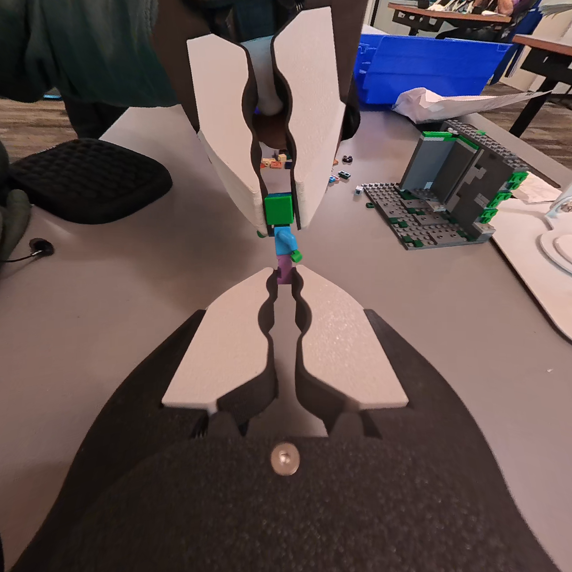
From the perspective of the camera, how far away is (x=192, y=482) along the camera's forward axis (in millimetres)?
46

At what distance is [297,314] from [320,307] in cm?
1.5

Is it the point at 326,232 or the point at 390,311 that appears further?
the point at 326,232

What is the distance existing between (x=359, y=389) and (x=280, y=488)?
31mm

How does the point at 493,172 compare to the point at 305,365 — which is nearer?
the point at 305,365

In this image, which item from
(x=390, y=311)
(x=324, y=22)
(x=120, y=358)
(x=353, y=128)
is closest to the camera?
(x=324, y=22)

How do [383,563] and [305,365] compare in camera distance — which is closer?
[383,563]

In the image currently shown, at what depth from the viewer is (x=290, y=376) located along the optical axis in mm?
168

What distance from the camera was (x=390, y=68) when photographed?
1.570 feet

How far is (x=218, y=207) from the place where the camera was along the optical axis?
0.936 feet

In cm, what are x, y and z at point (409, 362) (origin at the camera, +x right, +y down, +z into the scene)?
(3.7, 2.3, 7.4)

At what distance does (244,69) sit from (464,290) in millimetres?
239

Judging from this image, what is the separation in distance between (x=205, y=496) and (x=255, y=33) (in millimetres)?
182

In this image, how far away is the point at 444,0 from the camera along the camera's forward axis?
2.287 metres

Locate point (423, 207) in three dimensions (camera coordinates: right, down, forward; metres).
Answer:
(0.168, -0.095, 0.301)

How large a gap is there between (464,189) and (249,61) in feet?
0.880

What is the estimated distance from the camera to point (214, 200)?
0.965 feet

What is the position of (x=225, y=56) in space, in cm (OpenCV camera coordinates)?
(-2.7, -10.3, 11.1)

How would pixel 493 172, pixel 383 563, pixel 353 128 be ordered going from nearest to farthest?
pixel 383 563 → pixel 353 128 → pixel 493 172

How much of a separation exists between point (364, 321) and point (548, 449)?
0.167 m

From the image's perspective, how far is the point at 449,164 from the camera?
0.288 m

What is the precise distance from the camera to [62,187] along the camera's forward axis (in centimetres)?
25.7

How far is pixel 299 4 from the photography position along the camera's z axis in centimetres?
11.2
